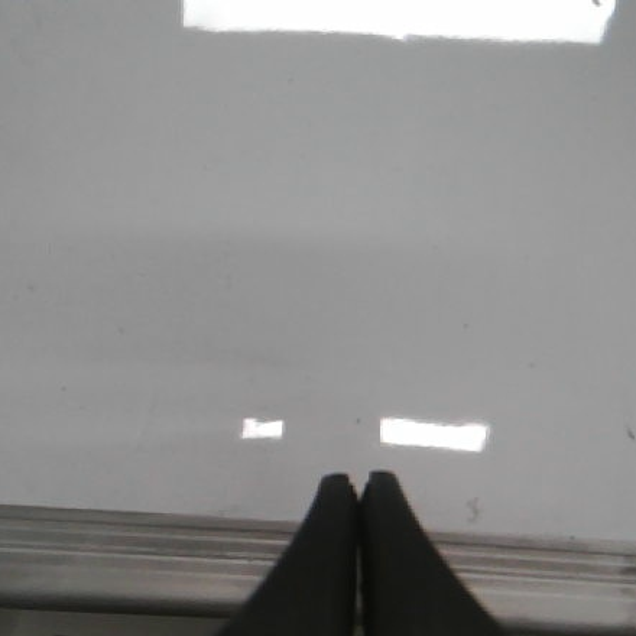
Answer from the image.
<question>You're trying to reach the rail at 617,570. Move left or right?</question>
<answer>right</answer>
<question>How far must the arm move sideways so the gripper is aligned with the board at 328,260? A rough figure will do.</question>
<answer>left: 8 millimetres</answer>
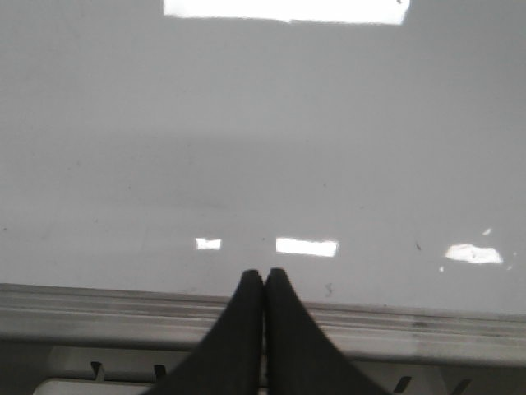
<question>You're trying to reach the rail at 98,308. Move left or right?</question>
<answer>left</answer>
